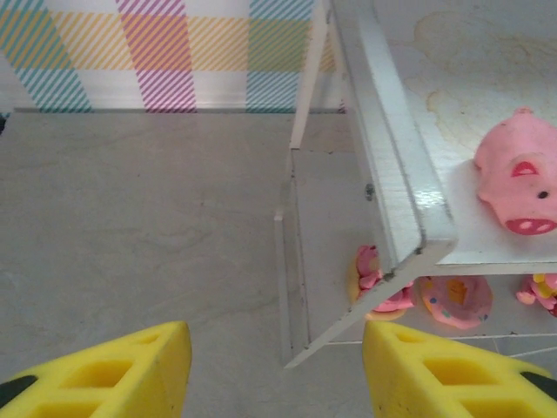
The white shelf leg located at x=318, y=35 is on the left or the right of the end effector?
right
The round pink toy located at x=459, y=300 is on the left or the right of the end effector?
right
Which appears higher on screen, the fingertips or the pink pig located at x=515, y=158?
the pink pig located at x=515, y=158
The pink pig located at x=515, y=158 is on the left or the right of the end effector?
right
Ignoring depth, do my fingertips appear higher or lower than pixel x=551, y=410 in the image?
higher
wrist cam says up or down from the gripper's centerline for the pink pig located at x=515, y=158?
up
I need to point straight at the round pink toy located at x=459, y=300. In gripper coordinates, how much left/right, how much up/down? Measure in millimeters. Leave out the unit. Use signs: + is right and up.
[157, -123]
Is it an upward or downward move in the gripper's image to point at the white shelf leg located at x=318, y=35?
up
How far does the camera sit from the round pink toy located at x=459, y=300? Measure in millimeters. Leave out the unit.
287
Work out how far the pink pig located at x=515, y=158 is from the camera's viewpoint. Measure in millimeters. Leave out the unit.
121
